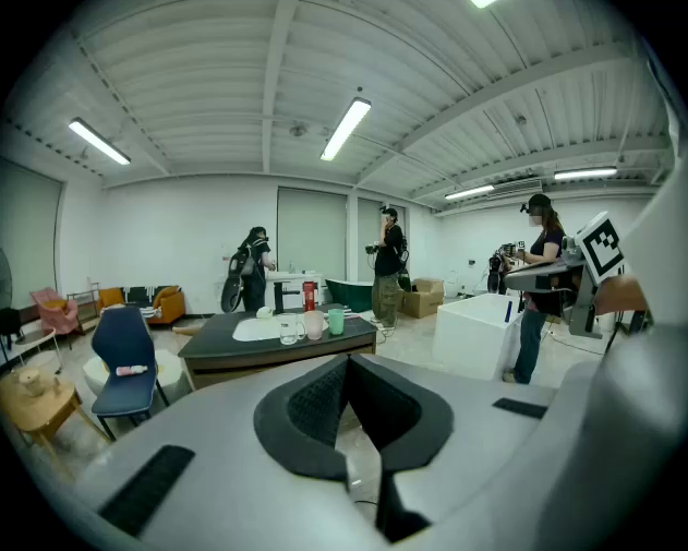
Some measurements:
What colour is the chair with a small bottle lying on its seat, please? Dark blue
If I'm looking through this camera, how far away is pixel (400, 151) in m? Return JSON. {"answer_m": 2.1}
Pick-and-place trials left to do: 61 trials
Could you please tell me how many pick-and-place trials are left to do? 61 trials
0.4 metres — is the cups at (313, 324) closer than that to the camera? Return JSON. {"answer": false}
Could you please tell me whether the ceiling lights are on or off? The ceiling lights are on.
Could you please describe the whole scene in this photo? This is a wide, fisheye view of a large white room with several people standing in it, some of them holding equipment. A dark-topped table with cups on it stands in front of the camera, with chairs and a sofa to the left and cardboard boxes further back. Parts of a grey device with black jaws fill the bottom of the view.
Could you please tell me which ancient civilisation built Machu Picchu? Machu Picchu was built by the Inca civilisation.
